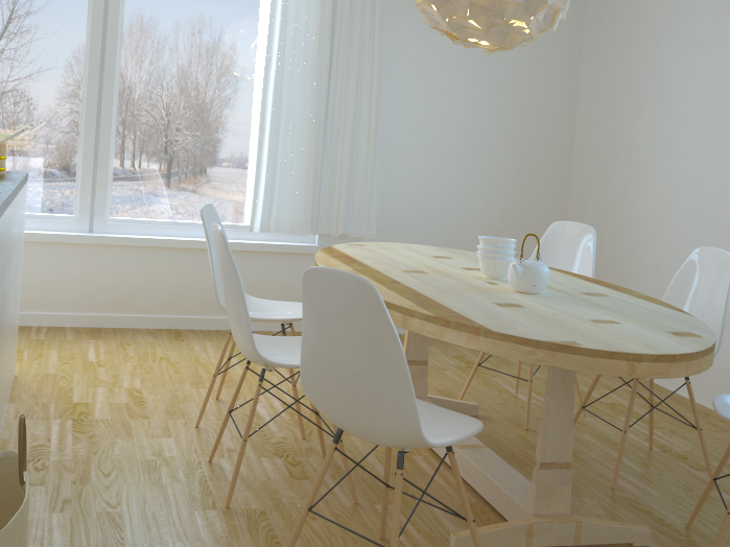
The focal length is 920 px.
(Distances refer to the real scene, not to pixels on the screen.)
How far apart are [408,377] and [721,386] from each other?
9.88 ft

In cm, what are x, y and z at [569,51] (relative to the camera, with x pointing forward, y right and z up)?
(603, 135, 146)

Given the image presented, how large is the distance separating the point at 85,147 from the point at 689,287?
11.0 feet

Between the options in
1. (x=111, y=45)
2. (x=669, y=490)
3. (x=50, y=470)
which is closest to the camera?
(x=50, y=470)

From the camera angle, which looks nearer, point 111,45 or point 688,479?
point 688,479

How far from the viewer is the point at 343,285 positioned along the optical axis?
7.63 ft

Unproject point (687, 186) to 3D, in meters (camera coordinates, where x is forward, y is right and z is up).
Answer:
(5.03, 1.73, 0.47)

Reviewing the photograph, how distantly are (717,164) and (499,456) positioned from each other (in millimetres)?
2055

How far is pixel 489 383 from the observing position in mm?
4961

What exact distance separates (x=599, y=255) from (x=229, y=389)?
2626 mm

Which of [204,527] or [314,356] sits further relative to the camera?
[204,527]

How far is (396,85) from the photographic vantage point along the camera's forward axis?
18.7ft

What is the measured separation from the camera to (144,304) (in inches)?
215

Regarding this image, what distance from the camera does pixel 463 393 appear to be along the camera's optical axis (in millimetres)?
4508

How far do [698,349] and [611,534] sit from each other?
0.77 metres

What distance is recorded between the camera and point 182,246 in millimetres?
5434

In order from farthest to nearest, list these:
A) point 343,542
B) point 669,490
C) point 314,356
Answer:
point 669,490
point 343,542
point 314,356

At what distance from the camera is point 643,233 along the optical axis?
5.41 metres

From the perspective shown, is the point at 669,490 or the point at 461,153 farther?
the point at 461,153

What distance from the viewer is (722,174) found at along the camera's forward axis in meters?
4.77

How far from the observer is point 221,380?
420 centimetres

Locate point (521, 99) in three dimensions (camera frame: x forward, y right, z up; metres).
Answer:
(5.98, 1.02, 1.13)

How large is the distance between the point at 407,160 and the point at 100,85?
1.94 m
